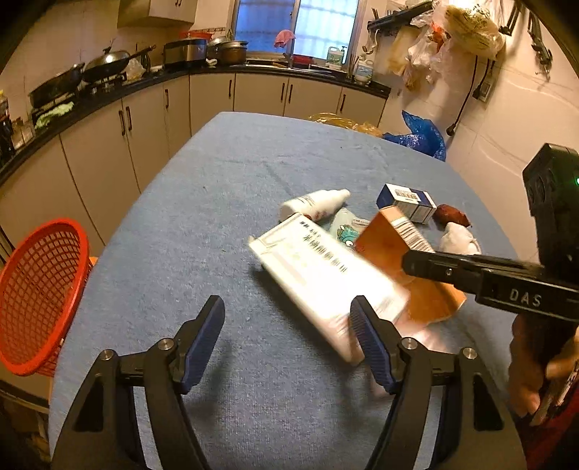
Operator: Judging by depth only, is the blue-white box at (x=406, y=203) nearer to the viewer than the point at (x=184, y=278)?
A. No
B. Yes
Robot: A.
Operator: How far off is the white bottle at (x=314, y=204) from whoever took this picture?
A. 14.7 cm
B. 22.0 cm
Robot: B.
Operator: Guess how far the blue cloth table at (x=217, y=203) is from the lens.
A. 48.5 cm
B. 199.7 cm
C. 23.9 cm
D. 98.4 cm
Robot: C.
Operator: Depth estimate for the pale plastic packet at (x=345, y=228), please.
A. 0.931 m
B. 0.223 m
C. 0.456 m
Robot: B.
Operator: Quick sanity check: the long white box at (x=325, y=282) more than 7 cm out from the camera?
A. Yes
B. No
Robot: A.
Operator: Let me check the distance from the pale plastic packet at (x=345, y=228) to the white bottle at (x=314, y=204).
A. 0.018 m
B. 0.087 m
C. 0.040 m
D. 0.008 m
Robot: C.
